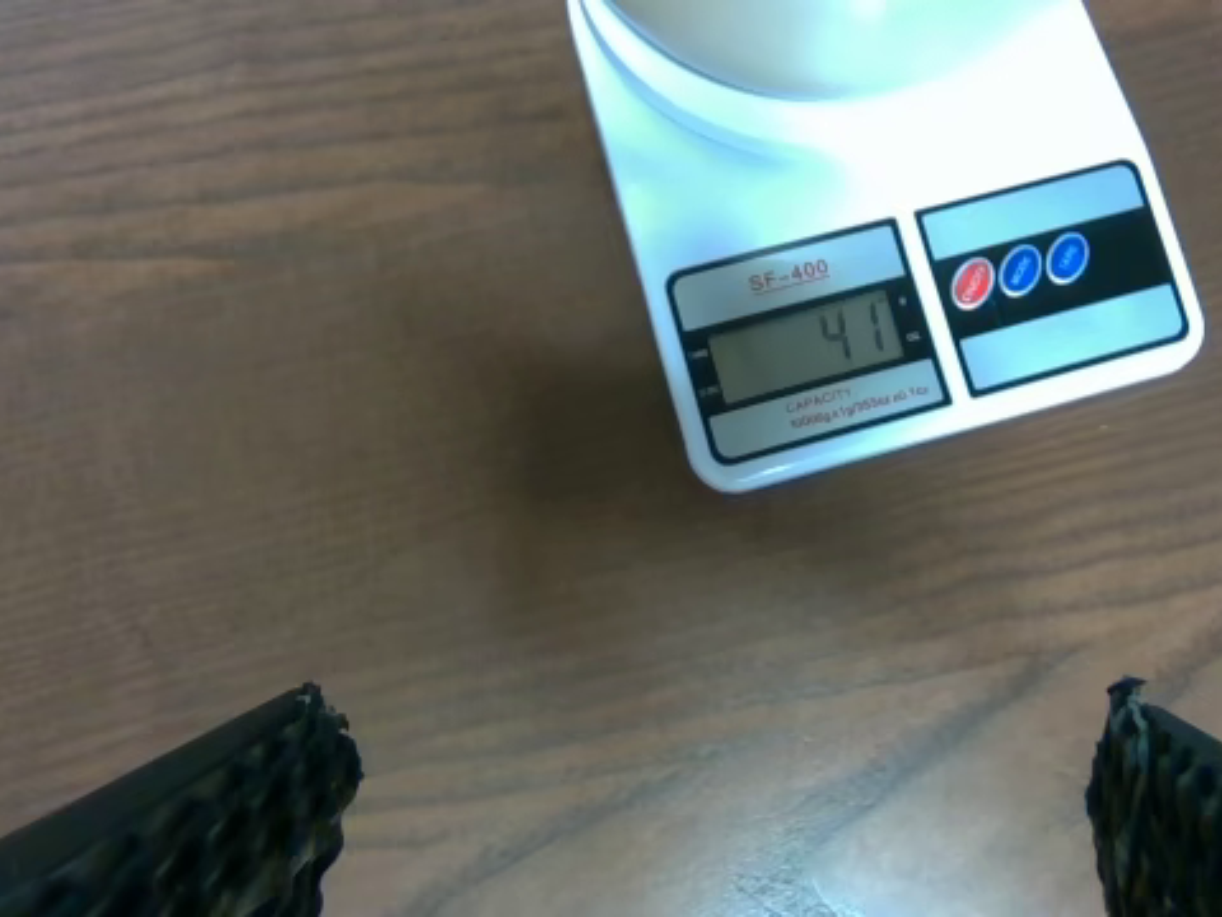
**Question:** If the robot turned its wrist camera as little as possible so that the grey display ended up dead centre, would it turn right or left?
**Answer:** right

**Question:** Would the centre of the photo get closer to the grey display if the grey display were nudged slightly leftward?
**Answer:** yes

**Question:** If the scale at <912, 266> is the target, which direction of camera turn would correct the aim, right or left?
**Answer:** right

